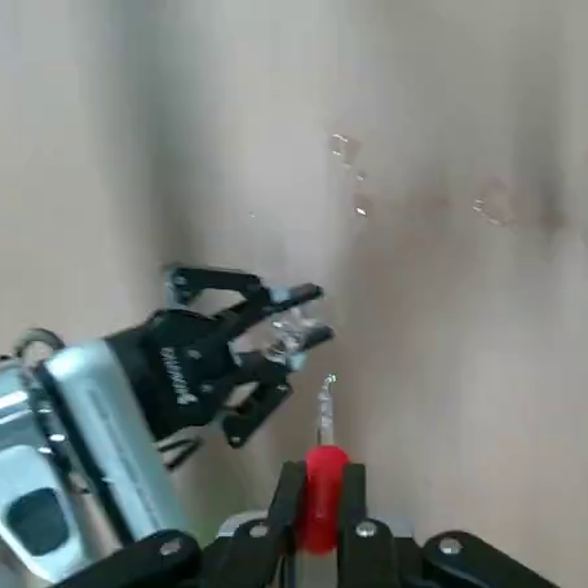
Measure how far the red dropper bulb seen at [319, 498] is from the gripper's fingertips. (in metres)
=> approximately 0.014m
